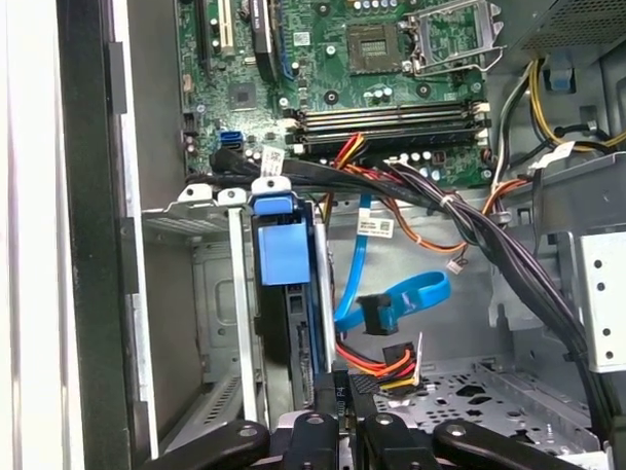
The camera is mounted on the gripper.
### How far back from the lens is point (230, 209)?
About 18.6 centimetres

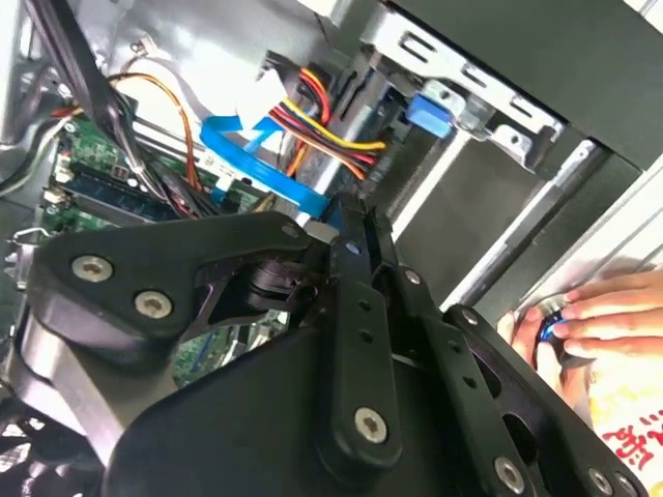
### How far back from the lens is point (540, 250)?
About 17.4 centimetres

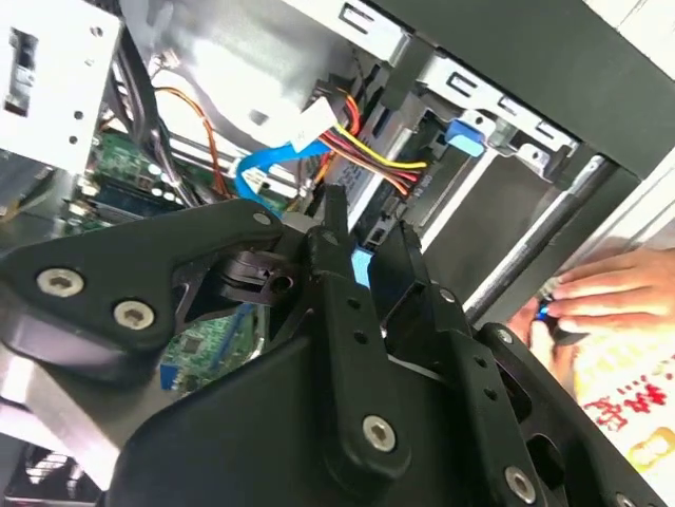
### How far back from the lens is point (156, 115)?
About 19.8 centimetres

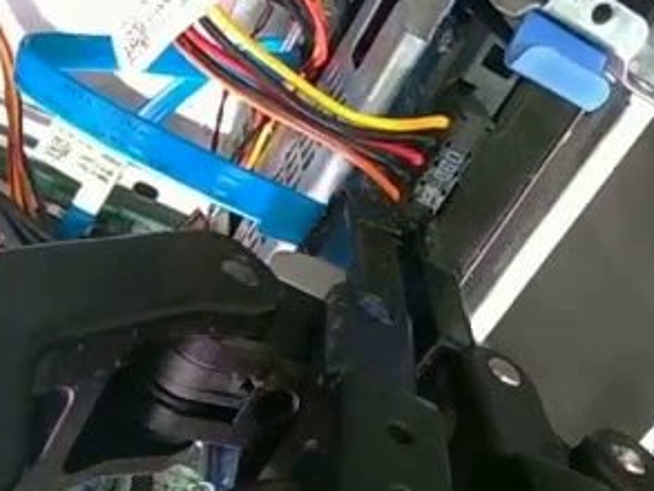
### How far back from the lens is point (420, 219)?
About 16.0 centimetres

